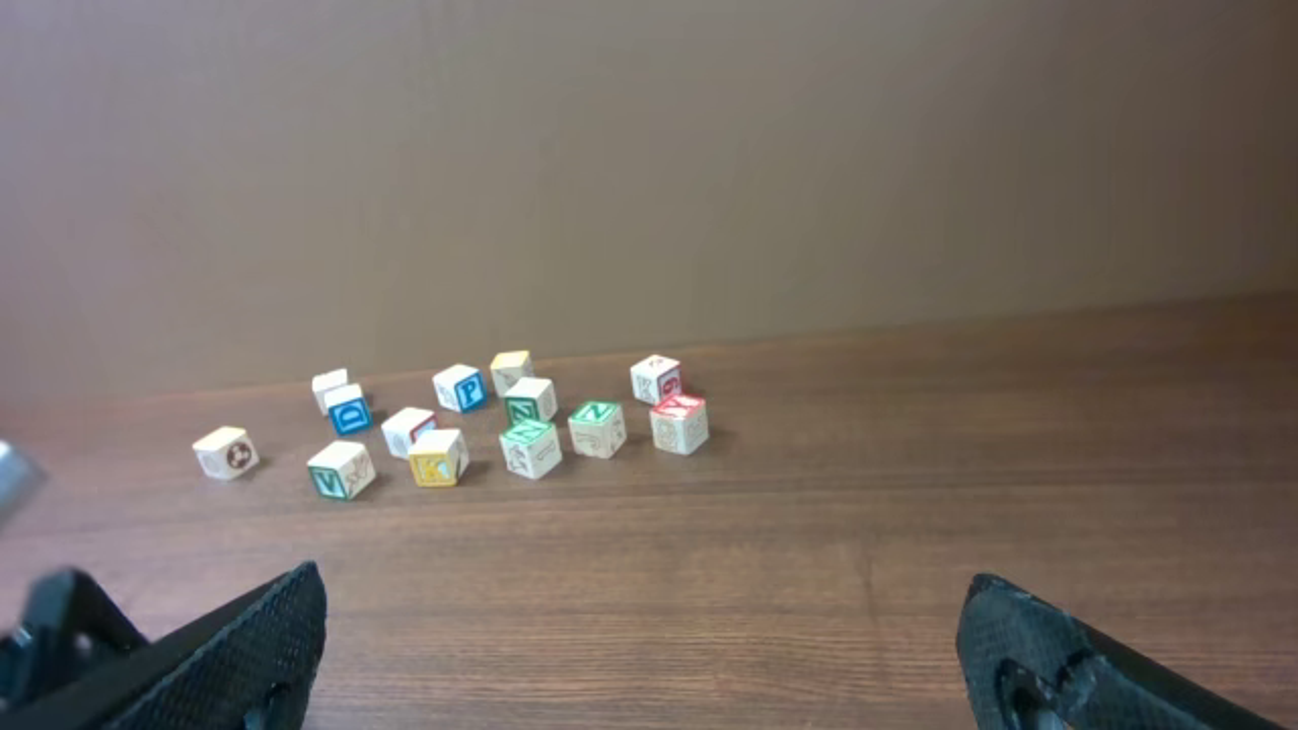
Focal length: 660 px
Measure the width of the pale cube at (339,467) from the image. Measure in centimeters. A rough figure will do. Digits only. 4
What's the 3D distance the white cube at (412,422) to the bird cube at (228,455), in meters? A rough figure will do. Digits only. 0.16
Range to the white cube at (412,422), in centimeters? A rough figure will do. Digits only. 50
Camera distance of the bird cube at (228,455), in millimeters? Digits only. 521
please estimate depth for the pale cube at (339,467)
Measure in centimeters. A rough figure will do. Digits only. 46
